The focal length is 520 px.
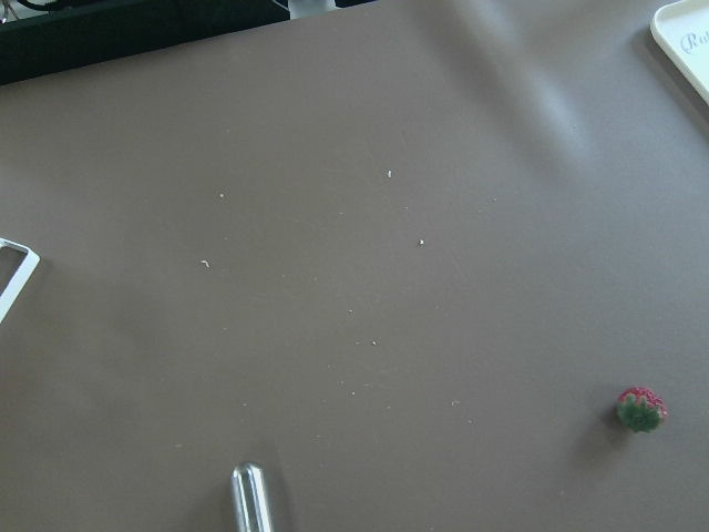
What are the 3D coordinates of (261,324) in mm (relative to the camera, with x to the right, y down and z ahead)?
(-72, 43, 397)

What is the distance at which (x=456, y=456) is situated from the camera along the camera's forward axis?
0.369 metres

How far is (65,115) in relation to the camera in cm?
45.8

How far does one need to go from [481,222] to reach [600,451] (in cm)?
20.1

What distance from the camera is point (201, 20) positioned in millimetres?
491

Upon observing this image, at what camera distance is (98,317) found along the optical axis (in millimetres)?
389

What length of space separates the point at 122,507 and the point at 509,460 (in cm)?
26.8

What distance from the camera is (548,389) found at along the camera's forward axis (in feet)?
1.291

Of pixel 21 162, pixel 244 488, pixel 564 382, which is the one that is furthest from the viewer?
pixel 21 162

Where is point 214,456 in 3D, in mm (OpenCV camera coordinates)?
(-98, 130, 358)

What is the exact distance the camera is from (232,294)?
405mm

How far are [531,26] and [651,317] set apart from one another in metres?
0.325

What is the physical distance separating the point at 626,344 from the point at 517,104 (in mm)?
244

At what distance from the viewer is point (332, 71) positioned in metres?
0.500

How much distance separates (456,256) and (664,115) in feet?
0.895

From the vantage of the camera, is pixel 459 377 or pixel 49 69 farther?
pixel 49 69

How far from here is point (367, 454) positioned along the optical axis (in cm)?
36.5

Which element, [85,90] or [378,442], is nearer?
[378,442]

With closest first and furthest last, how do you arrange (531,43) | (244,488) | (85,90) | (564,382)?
(244,488) → (564,382) → (85,90) → (531,43)

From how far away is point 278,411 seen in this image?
0.372 m

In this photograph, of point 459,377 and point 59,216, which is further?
point 59,216

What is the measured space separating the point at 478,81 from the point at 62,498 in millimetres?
491

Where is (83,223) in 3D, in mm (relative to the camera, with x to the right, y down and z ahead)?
(-221, -37, 419)
